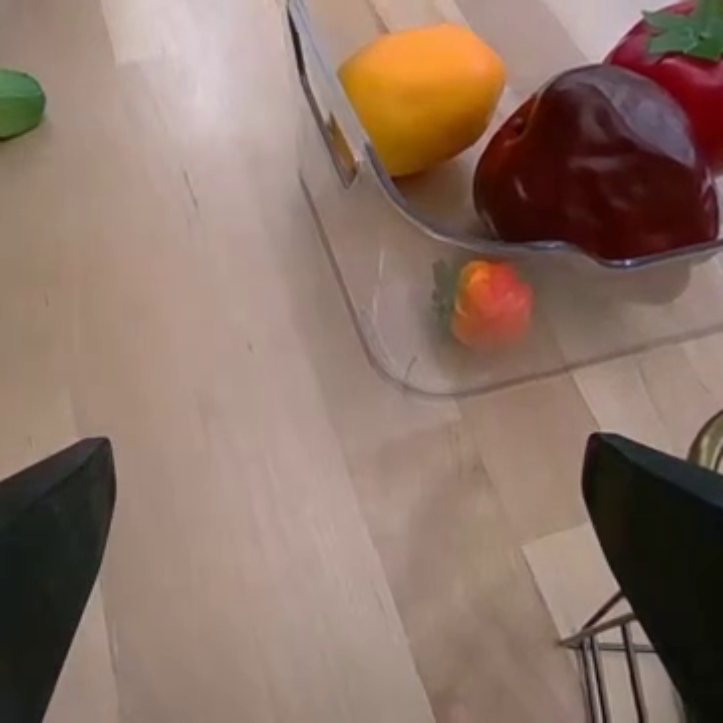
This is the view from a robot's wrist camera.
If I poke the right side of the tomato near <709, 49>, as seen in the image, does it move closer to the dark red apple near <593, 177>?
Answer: yes
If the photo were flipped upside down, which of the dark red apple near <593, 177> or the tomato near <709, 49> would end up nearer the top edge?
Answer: the dark red apple
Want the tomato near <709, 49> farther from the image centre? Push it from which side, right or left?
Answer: left
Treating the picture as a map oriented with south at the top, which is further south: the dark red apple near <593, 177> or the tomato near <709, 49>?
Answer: the tomato
